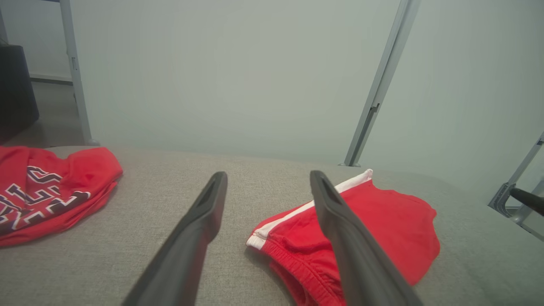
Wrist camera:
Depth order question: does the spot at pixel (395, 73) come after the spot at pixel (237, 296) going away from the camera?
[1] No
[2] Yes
2
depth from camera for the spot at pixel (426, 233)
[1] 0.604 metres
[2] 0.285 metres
2
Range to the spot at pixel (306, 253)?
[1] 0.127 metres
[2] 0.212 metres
2
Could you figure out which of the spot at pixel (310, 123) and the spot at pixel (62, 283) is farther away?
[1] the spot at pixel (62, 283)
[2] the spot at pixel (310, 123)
2
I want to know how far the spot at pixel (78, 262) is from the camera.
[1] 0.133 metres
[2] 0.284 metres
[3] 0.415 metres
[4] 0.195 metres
4
